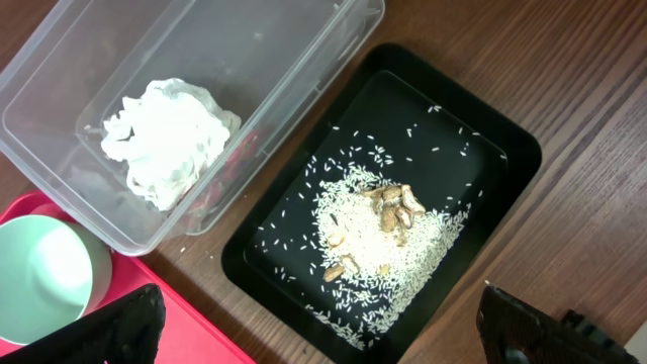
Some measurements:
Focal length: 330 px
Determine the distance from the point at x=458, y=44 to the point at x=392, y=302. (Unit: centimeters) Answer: 27.2
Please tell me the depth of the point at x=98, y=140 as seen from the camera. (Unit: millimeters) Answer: 348
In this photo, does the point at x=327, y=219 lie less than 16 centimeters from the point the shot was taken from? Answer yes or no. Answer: No
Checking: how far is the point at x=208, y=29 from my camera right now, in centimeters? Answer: 35.2
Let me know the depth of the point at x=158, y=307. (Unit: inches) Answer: 3.6
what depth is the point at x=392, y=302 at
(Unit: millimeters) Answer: 325
